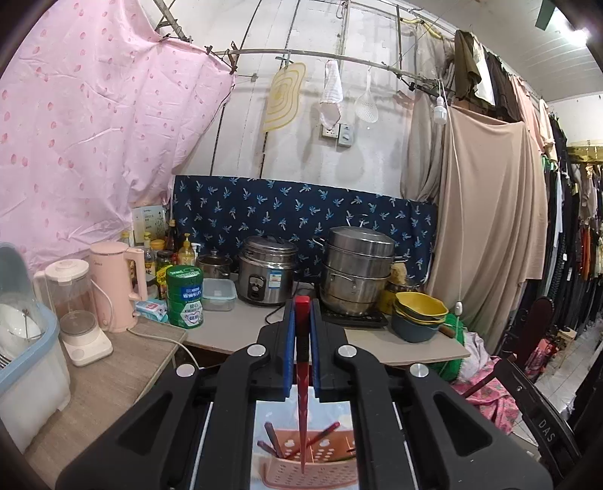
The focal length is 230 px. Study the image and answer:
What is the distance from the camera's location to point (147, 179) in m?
0.842

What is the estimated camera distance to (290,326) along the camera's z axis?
98mm

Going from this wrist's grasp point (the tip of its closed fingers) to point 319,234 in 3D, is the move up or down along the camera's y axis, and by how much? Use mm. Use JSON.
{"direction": "up", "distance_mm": 84}

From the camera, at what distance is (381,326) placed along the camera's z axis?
855 millimetres

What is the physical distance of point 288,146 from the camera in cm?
118.1

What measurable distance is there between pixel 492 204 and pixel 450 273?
47.5cm

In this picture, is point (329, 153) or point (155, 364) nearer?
point (155, 364)

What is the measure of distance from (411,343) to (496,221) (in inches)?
34.31

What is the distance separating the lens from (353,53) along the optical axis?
1.060 m

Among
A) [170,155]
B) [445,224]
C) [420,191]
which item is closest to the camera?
[170,155]

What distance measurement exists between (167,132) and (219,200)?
448 millimetres

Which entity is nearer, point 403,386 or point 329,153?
point 403,386

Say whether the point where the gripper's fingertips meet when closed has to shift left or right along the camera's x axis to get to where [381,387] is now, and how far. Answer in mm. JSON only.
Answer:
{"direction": "right", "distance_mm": 24}

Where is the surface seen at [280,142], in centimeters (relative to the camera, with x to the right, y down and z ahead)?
(-11.5, -55.6, 117.3)

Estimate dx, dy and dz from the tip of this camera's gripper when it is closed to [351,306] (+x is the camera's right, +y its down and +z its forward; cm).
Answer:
(19.0, 20.1, 72.2)

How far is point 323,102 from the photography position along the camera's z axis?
925 mm

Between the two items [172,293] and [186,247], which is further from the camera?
[186,247]

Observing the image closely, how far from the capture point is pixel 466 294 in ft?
3.645

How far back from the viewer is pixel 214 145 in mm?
1150

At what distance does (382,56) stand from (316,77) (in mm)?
488

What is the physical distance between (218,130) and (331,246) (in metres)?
0.910

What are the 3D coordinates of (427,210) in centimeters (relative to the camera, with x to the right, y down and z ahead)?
(69.0, -18.9, 113.5)

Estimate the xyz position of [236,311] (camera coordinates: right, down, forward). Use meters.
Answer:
(-0.255, 0.259, 0.851)

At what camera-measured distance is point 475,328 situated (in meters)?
1.077

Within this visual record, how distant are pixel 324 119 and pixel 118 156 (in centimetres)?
89.2

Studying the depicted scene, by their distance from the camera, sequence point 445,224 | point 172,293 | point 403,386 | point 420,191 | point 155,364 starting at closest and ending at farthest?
point 403,386, point 155,364, point 172,293, point 445,224, point 420,191

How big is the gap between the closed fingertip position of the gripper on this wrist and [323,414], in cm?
48.8
